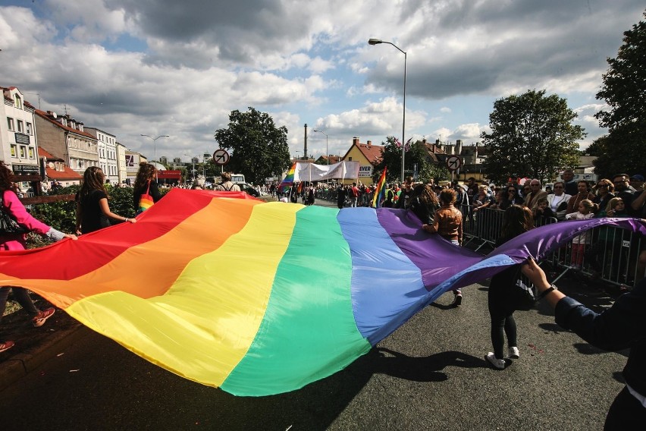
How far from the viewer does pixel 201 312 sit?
2.62 m

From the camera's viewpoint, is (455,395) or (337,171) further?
(337,171)

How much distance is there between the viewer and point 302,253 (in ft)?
12.8

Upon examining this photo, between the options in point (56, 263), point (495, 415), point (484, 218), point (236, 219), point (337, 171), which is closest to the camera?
point (495, 415)

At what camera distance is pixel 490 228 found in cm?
914

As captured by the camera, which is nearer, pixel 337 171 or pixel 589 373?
pixel 589 373

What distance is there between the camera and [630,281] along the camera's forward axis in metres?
5.61

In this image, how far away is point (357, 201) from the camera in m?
27.7

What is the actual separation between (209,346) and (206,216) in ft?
9.57

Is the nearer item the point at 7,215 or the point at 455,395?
the point at 455,395

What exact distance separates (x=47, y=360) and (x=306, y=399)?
3.06m

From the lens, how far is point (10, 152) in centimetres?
4100

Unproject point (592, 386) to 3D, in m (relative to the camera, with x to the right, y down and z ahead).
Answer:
(2.65, 1.68, 3.27)

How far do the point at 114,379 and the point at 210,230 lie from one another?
197cm

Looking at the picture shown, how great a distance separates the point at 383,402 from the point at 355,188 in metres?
21.6

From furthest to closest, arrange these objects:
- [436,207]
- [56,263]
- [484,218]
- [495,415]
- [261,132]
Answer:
[261,132], [484,218], [436,207], [56,263], [495,415]

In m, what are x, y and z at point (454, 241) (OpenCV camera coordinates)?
(2.05, 0.41, 5.18)

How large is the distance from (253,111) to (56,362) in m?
36.3

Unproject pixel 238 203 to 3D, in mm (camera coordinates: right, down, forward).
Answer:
(-1406, -195, 5531)

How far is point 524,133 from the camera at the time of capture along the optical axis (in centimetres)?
4119

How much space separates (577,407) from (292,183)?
24484 mm

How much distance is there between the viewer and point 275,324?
107 inches

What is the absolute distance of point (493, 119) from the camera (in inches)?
1710
